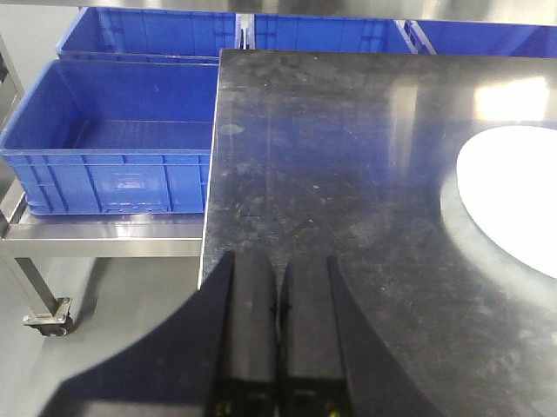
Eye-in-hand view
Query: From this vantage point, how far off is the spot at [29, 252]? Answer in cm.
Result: approximately 84.7 cm
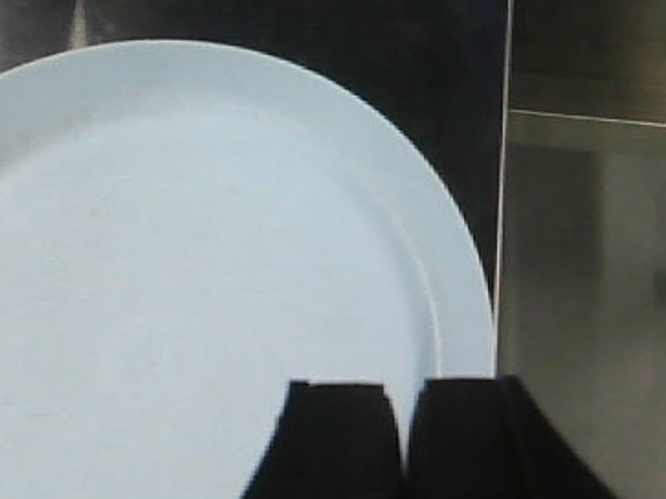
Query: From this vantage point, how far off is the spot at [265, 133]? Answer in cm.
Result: approximately 28.4 cm
